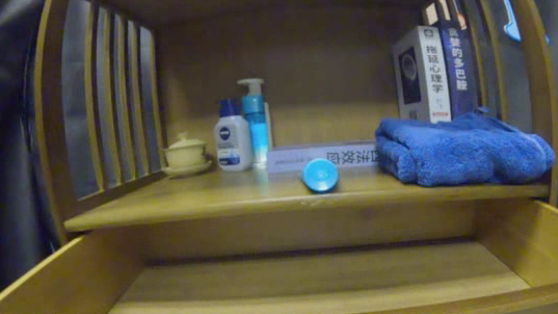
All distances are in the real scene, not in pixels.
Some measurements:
The vector from the spot at pixel column 453, row 37 to the spot at pixel column 219, row 63 has a length of 42.7 centimetres.
The camera is separated from the spot at pixel column 219, row 63 by 66.2 centimetres.
The spot at pixel column 100, row 79 lies at a distance from the spot at pixel column 194, row 138 of about 25.7 centimetres.
